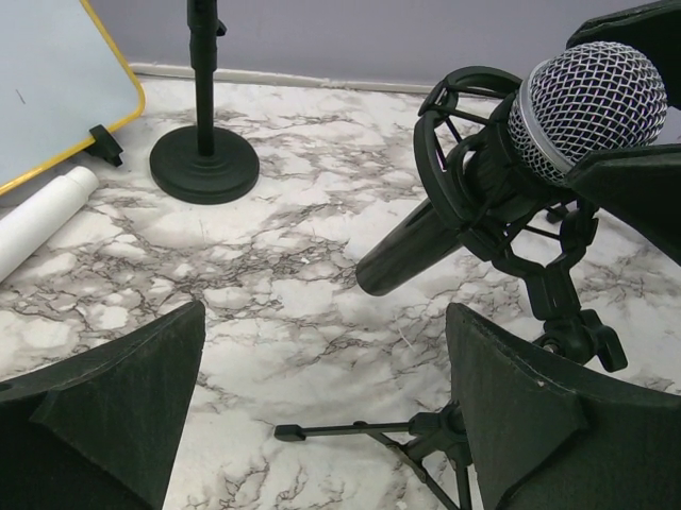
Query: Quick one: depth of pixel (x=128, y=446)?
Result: 9.5 cm
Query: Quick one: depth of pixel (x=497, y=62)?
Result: 69.6 cm
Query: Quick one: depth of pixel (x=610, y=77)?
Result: 14.0 cm
